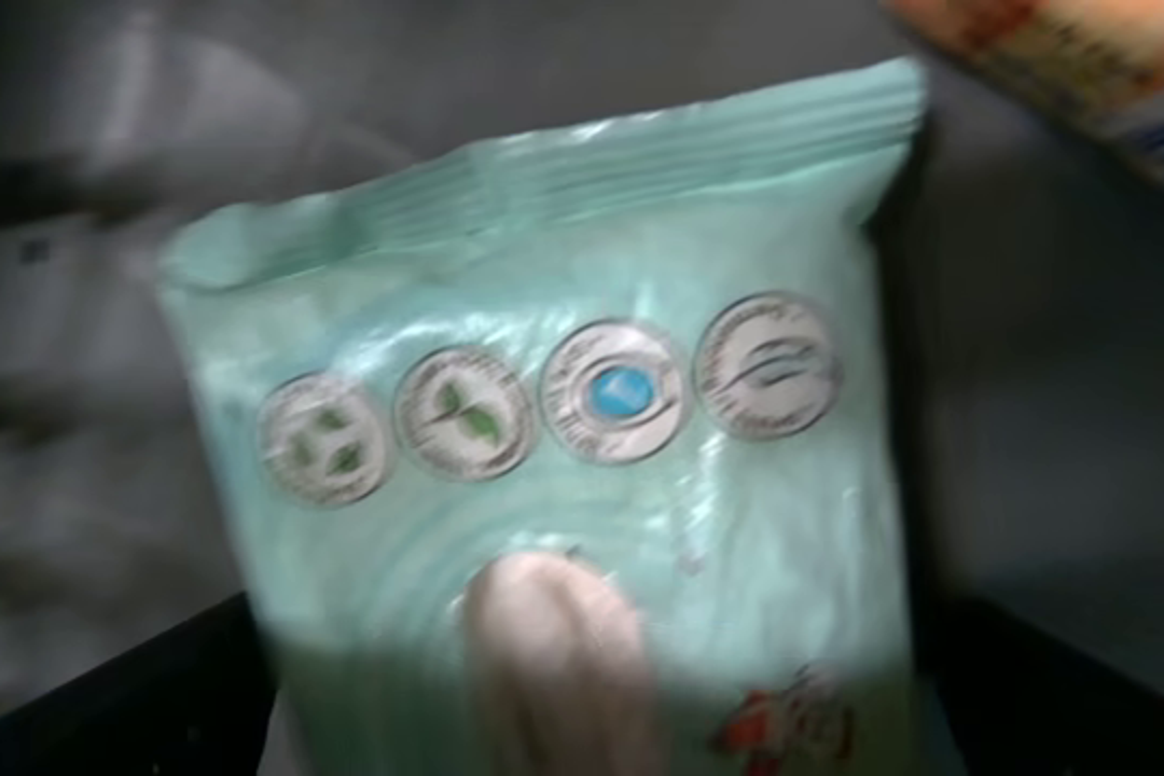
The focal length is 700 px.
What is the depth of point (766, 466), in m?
0.07
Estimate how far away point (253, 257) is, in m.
0.08
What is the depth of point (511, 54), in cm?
8.3
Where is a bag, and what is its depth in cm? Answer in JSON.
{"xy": [531, 343], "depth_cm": 7.2}
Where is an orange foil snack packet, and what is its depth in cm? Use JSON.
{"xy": [1158, 72], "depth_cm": 6.0}
